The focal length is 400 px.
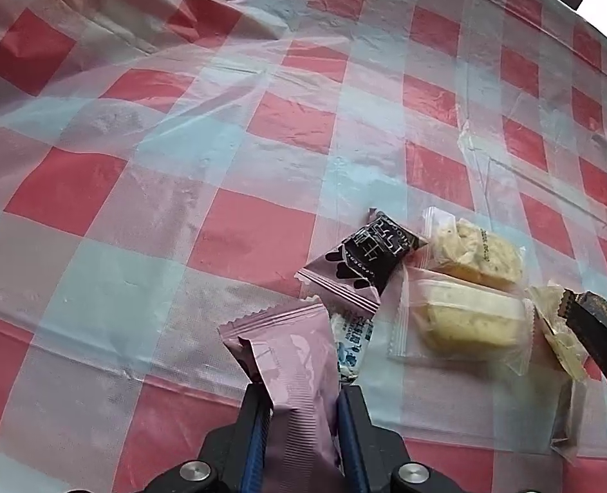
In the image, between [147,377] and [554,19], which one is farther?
[554,19]

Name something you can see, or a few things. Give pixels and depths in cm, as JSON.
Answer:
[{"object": "pink wrapper", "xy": [298, 397], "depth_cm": 10.4}, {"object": "red-checked tablecloth", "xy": [179, 120], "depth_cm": 24.4}]

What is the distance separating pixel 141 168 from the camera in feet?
0.695

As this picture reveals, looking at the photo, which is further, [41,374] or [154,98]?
[154,98]

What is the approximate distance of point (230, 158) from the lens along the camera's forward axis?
0.764 feet

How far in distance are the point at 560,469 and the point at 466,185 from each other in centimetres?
21.0

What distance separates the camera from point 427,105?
1.121 ft

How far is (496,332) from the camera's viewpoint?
185mm

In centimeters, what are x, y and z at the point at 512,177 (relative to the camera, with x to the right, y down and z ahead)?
(18.4, -6.5, 31.6)

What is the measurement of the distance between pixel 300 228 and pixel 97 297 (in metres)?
0.110

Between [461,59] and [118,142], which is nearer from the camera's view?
[118,142]

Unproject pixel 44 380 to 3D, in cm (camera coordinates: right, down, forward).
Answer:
(-10.8, 5.3, 13.3)

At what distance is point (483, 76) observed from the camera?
0.377 m

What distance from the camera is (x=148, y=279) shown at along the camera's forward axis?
173 millimetres

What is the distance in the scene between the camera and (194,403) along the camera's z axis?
0.146 metres

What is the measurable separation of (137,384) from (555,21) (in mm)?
599

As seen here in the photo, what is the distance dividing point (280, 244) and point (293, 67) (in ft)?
0.641

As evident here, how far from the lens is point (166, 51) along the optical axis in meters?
0.295
